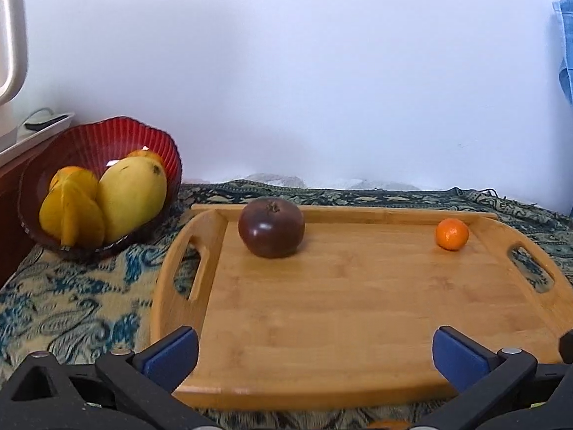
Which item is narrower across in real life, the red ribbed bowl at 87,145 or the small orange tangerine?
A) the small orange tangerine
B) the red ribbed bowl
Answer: A
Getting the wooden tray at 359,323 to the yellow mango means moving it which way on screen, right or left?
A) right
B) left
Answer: B
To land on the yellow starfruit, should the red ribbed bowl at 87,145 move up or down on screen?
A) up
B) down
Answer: B
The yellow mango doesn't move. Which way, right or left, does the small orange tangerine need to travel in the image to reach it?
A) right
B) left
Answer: B
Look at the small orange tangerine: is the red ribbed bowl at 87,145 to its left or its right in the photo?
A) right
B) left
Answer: B
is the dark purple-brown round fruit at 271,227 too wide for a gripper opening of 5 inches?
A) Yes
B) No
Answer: B
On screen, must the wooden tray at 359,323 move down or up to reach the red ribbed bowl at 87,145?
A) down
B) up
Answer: B
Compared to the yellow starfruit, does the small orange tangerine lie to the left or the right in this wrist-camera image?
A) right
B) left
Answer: A
